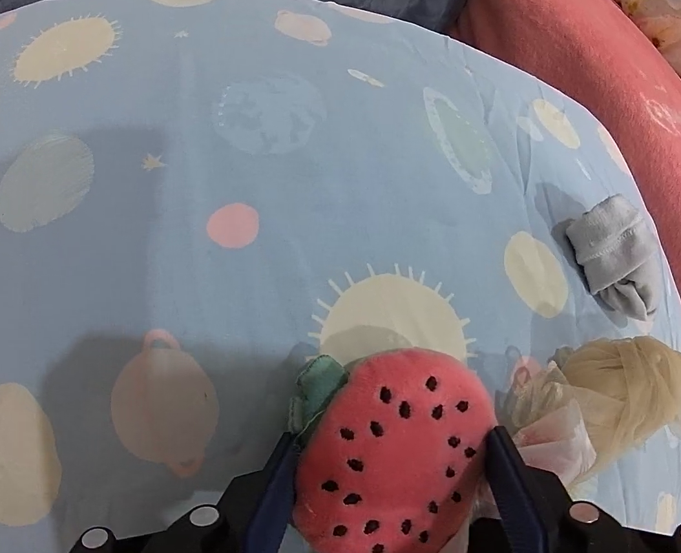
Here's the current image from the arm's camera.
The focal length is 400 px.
Q: The rolled grey-blue sock at [614, 259] is how far from the camera? Use a full sentence.
A: The depth of the rolled grey-blue sock at [614, 259] is 17.4 centimetres.
Q: The blue planet-print sheet at [131, 236] is how far from the camera? Use a full sentence.
A: The depth of the blue planet-print sheet at [131, 236] is 12.6 centimetres.
Q: The spot at pixel [234, 364] is how far from the camera? Use a full sentence.
A: The depth of the spot at pixel [234, 364] is 12.1 centimetres.
Q: The pink plush strawberry at [393, 464] is how far from the camera? Use a full sentence.
A: The depth of the pink plush strawberry at [393, 464] is 9.8 centimetres.
Q: The spot at pixel [144, 185] is how far from the camera? Use a full sentence.
A: The depth of the spot at pixel [144, 185] is 13.5 centimetres.
Q: The pink blanket roll at [680, 128] is how far from the camera? Use a full sentence.
A: The depth of the pink blanket roll at [680, 128] is 33.5 centimetres.
Q: Tell me whether the spot at pixel [545, 289] is closer to the camera than the spot at pixel [132, 346].
A: Nope.
Q: Figure out the depth difference between the spot at pixel [648, 330] and the closer spot at pixel [474, 261]
Use a full sentence.
A: How much farther the spot at pixel [648, 330] is than the spot at pixel [474, 261] from the camera: 4.0 centimetres.
